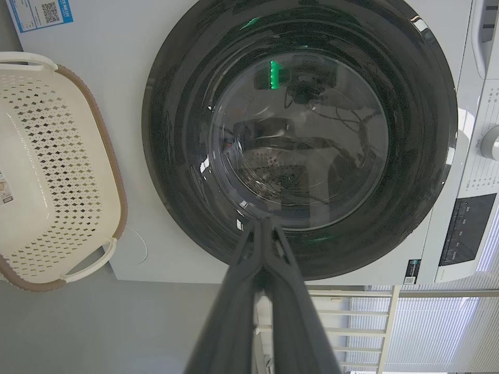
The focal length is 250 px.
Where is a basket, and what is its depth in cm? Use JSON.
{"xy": [33, 204], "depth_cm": 42.0}
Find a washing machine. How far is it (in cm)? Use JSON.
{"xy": [292, 108], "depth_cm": 39.0}
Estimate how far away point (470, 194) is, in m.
0.399
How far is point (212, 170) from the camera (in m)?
0.429
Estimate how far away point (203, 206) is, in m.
0.422
